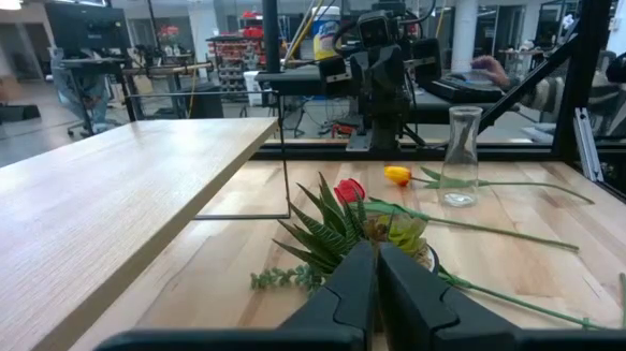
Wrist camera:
Q: teleop check: sideways distance from claw to the red tulip seen at (345, 189)?
A: left by 1.1 cm
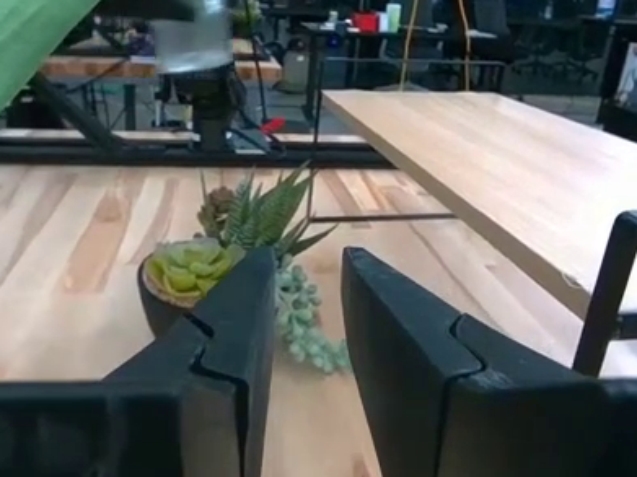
Q: teleop check: sideways distance from claw to the small potted plant seen at (245, 215)?
A: left by 2.8 cm
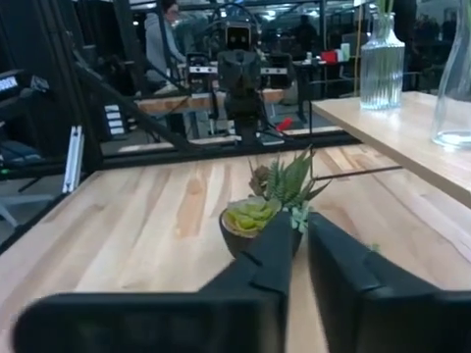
Q: teleop check: sideways distance from claw to the small potted plant seen at (282, 185)?
A: left by 0.3 cm
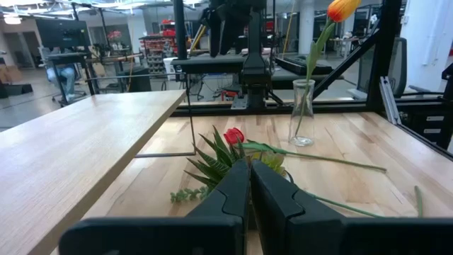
Q: teleop check: sideways distance from claw to the stem seen at (415, 188)?
A: right by 30.7 cm
